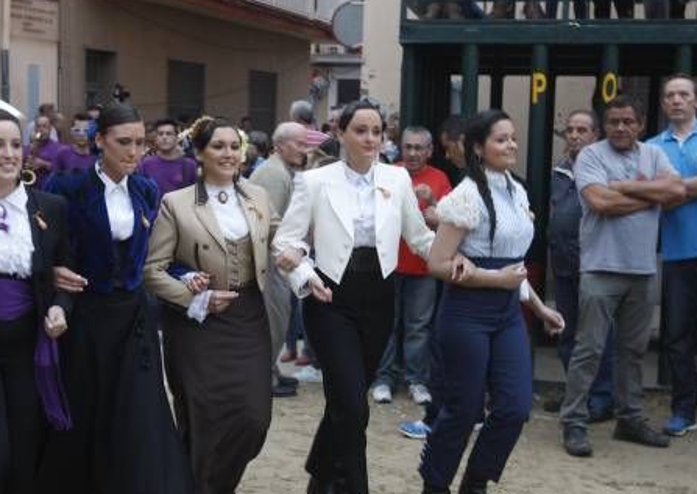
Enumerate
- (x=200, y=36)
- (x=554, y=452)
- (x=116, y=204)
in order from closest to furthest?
(x=116, y=204) → (x=554, y=452) → (x=200, y=36)

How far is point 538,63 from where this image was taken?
809 cm

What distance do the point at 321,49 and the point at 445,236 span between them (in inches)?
1045

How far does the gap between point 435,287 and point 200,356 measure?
312 centimetres

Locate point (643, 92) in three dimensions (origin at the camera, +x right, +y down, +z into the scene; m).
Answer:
(3.04, -1.59, 12.51)

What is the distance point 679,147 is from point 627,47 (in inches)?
67.9

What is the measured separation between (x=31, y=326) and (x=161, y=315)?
32.2 inches

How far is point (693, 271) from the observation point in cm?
706

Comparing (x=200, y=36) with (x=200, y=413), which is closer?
(x=200, y=413)

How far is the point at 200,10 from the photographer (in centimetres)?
2024

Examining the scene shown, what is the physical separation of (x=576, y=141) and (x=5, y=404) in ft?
14.6

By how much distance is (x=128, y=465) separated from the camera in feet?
15.0

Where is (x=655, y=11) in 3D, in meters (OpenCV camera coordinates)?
(2.11, -1.62, 8.38)

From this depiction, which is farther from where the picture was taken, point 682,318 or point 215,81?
point 215,81

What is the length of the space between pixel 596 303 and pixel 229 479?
8.75 feet

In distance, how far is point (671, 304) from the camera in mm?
7129

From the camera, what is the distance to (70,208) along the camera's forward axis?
4.61m

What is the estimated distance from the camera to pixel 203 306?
477 centimetres

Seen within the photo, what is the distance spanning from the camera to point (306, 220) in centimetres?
510

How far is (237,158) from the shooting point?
16.2 ft

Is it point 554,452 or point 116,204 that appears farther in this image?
point 554,452

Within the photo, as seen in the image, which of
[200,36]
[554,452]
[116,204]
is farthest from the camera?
[200,36]

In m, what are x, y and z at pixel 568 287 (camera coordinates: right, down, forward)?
(1.40, 0.26, 7.64)
